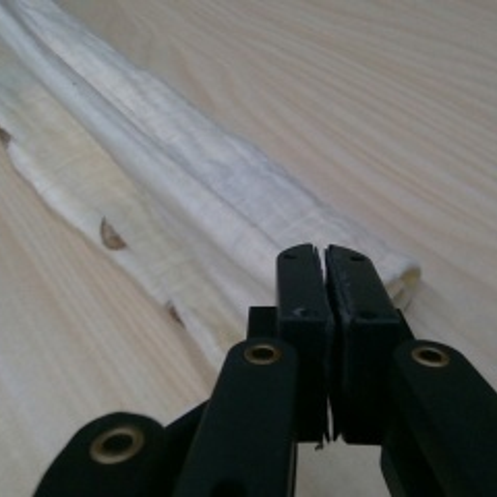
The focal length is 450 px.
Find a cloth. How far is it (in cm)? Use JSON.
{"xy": [191, 239], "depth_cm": 16.9}
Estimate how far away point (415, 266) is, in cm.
14.5
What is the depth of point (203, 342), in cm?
14.7
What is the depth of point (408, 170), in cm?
19.1
